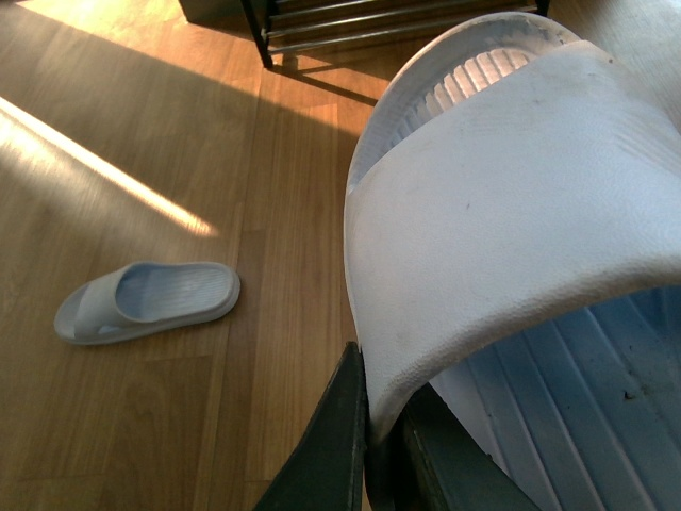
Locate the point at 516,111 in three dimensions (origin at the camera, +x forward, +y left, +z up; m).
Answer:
(0.081, -0.034, 0.029)

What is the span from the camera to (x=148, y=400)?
0.53 metres

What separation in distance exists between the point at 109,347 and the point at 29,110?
60.3 cm

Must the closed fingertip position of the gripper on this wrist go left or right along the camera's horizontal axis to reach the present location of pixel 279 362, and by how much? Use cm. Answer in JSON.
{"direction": "left", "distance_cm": 8.4}

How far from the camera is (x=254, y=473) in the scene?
0.48 meters

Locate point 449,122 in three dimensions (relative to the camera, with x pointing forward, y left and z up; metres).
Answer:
(0.089, -0.023, 0.029)

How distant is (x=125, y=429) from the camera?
0.52 meters

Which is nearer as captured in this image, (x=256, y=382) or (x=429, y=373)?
(x=429, y=373)

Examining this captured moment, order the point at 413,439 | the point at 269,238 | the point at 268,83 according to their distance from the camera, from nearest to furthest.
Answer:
the point at 413,439
the point at 269,238
the point at 268,83

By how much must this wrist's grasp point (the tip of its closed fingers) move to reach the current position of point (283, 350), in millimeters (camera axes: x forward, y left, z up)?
(434, 80, -92)

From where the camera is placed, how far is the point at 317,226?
61.5 cm

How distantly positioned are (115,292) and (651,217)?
61.6cm

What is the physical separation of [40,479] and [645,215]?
66.1 cm

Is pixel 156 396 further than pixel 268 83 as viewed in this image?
No

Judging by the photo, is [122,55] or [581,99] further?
[122,55]

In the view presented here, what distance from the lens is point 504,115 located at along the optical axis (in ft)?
0.27

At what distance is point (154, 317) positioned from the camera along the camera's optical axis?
564mm

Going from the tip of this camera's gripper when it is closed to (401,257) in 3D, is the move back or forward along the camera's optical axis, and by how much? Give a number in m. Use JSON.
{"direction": "back", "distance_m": 0.021}

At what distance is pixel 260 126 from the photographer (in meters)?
0.73

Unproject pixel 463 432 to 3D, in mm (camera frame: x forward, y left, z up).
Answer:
(66, -19, -27)

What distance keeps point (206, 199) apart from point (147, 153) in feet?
0.57

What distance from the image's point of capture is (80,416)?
1.747ft

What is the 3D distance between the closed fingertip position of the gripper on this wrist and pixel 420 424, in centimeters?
3.4

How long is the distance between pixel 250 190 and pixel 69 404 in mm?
383

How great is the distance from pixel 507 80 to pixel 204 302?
1.759 feet

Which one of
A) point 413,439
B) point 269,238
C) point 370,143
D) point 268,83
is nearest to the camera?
point 413,439

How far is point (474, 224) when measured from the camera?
0.07 metres
